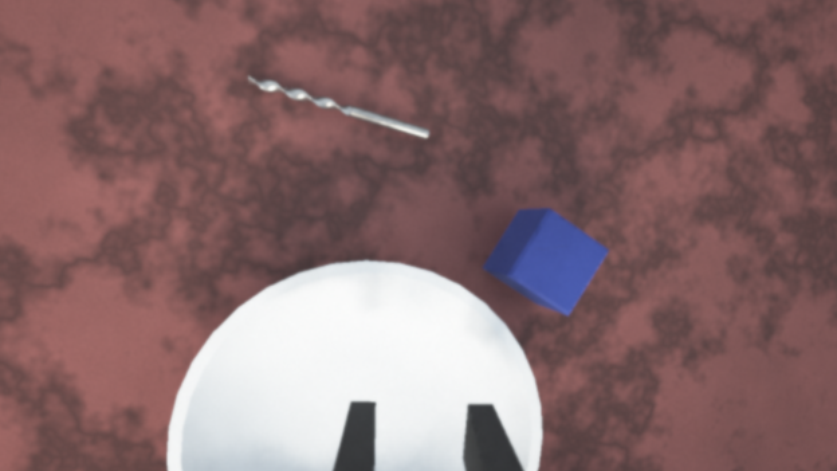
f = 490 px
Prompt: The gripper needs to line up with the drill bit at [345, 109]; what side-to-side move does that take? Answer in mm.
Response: left 21 mm

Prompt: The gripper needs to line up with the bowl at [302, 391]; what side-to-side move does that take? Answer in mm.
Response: left 34 mm

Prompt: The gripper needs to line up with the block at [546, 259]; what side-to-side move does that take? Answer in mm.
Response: right 37 mm

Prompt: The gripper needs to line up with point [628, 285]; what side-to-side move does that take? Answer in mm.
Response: right 75 mm

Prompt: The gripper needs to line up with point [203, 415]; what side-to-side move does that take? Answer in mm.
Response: left 57 mm

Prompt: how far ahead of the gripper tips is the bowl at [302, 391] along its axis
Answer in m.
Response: 0.028 m

